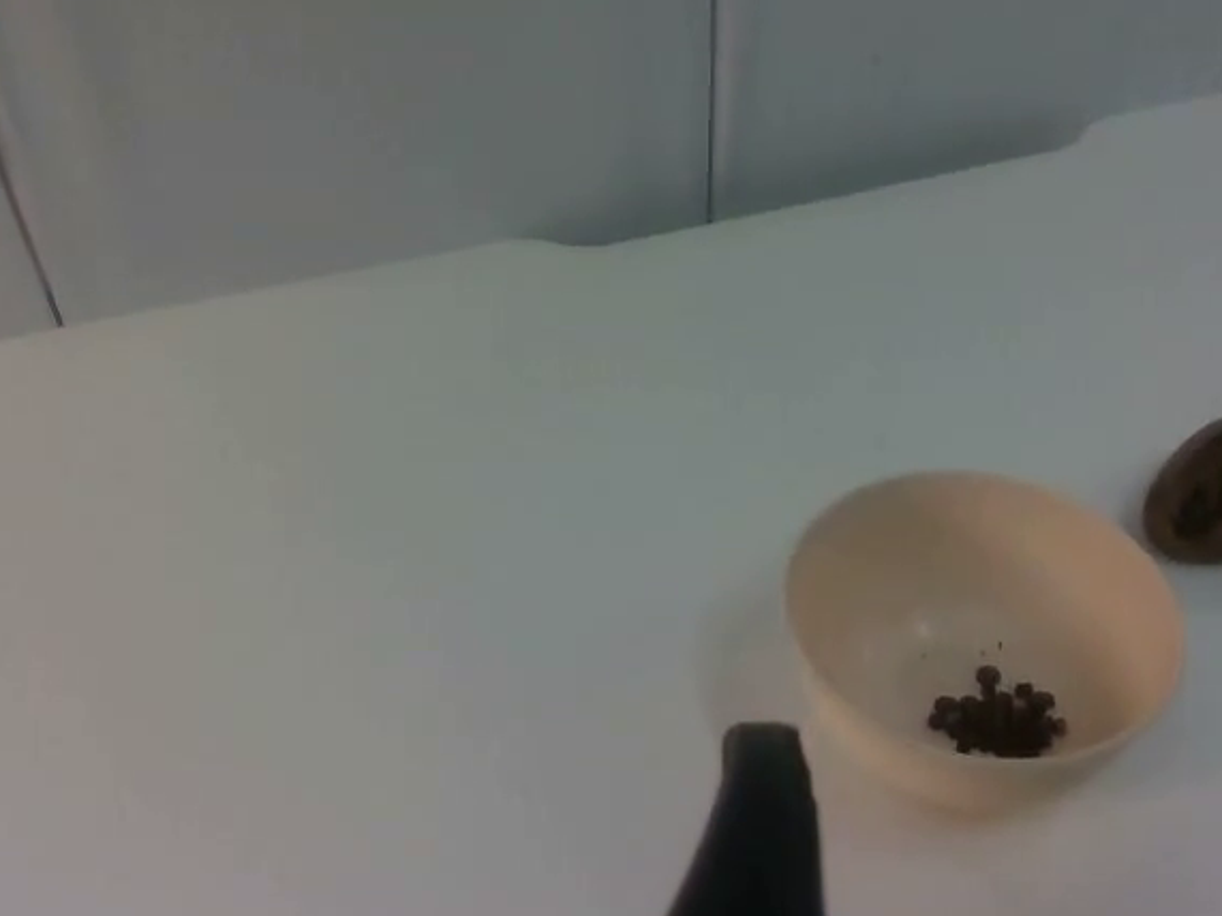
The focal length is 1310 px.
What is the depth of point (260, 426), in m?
0.68
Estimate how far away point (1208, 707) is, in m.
0.54
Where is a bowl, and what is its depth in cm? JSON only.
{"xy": [932, 576], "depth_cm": 56.1}
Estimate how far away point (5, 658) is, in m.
0.57
